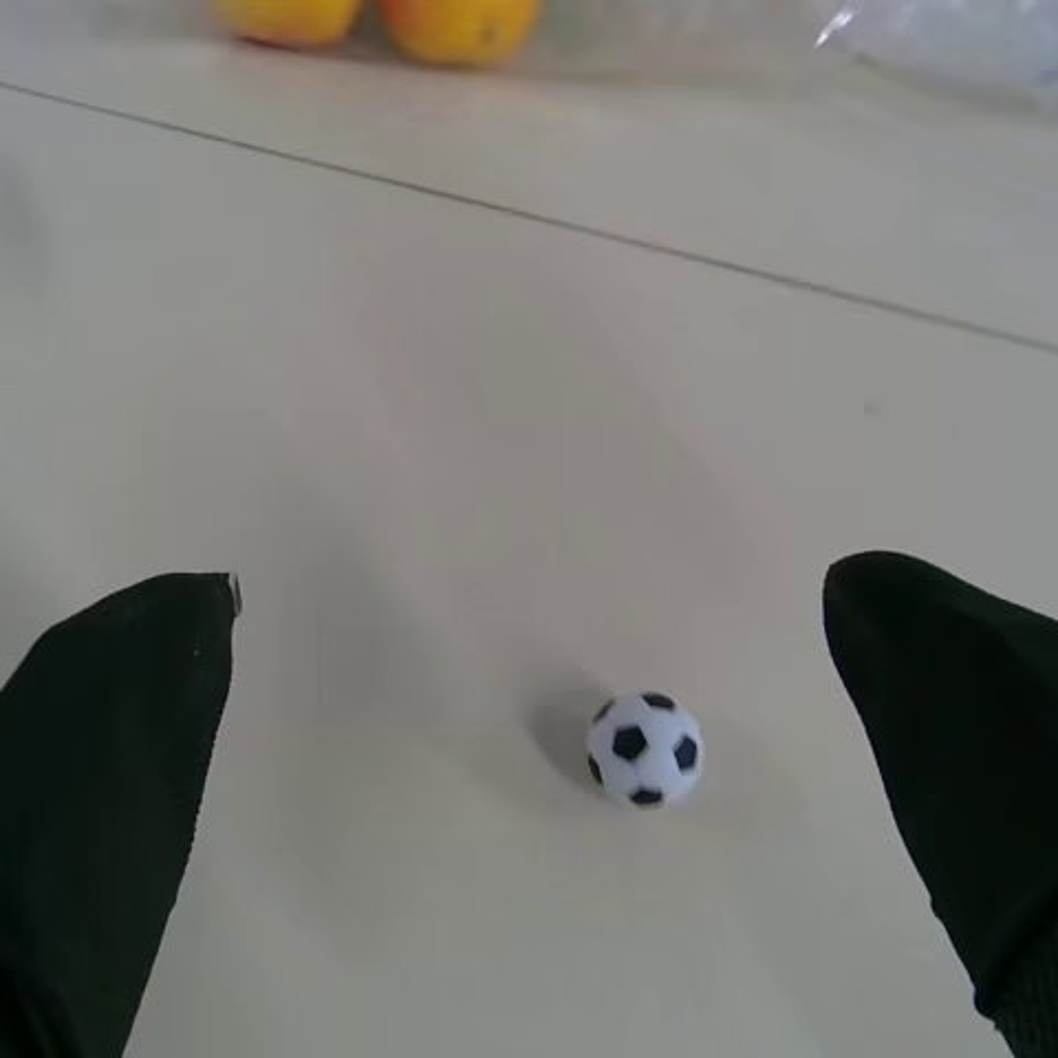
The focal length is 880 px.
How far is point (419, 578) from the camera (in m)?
0.197
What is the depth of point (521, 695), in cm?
18.1
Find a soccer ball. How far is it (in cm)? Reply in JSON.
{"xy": [646, 750], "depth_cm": 16.4}
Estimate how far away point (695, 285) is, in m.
0.296
